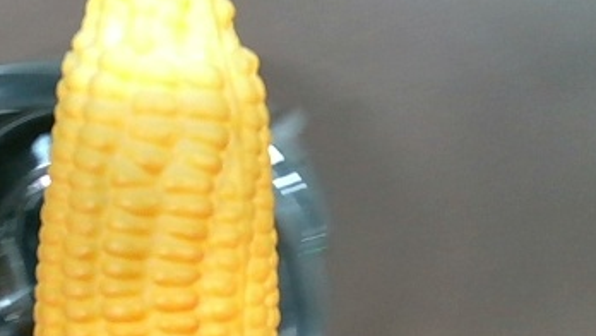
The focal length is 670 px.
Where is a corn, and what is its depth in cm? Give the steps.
Position in the image: (156, 273)
Opposite edges: (41, 228), (273, 228)
Apparent size = 273 - 41 = 232 px
Real size ≈ 4.1 cm
Depth = focal length * real size / apparent size = 670 * 4.1 / 232 = 11.8 cm
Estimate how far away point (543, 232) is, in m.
0.405
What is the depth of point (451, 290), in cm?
41.8
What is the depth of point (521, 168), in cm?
39.8
